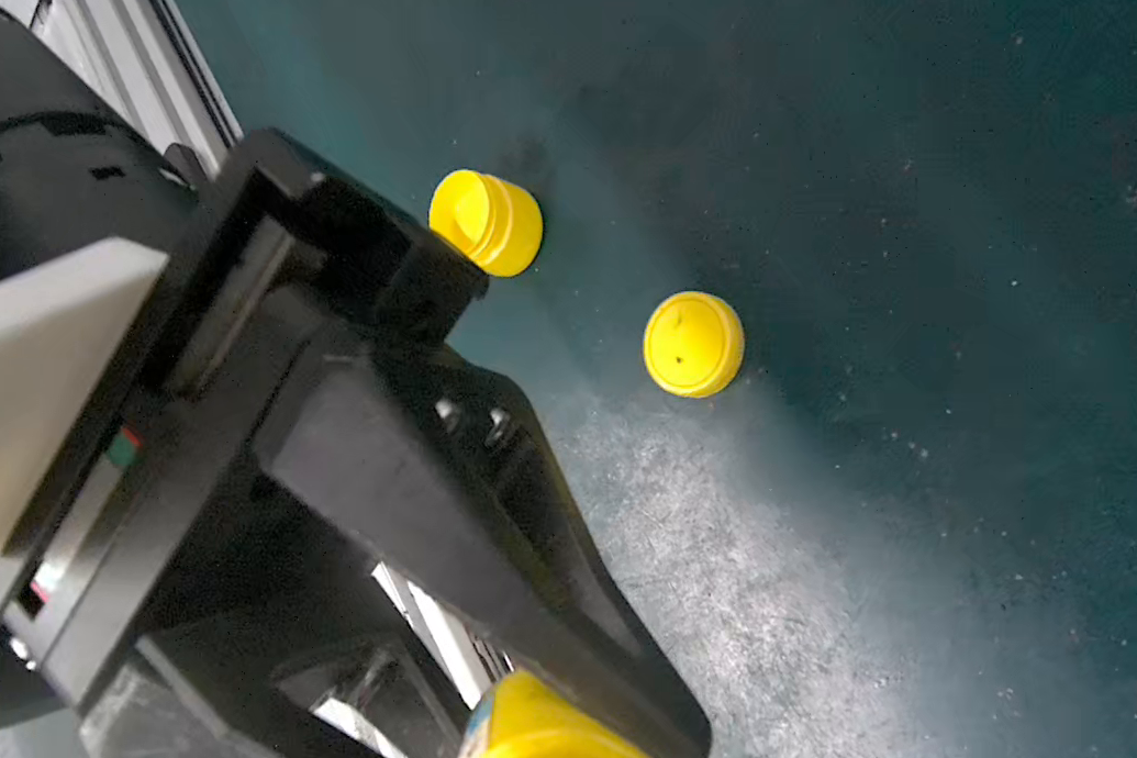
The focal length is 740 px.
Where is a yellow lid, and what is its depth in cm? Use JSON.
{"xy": [697, 332], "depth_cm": 25.0}
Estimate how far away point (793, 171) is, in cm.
24.2
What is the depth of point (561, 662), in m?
0.097
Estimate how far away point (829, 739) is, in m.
0.240
